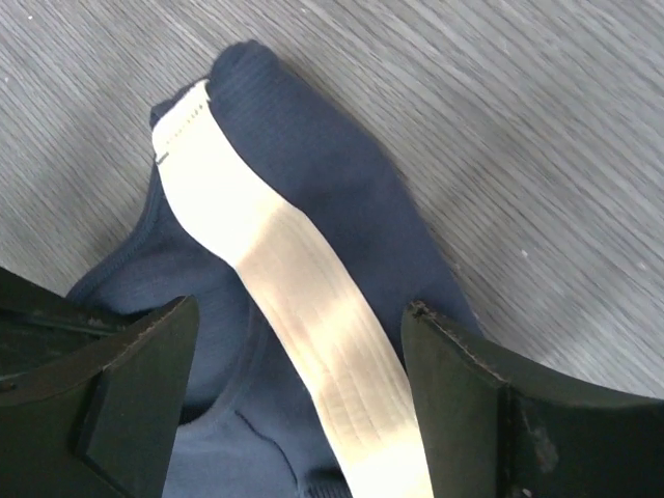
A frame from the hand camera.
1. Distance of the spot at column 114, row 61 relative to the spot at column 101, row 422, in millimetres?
157 mm.
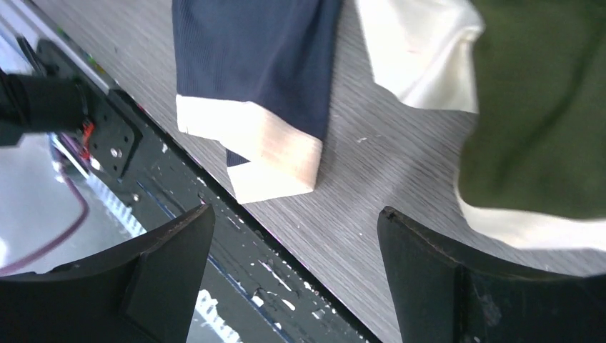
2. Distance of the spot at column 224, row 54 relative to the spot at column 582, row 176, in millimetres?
239 mm.
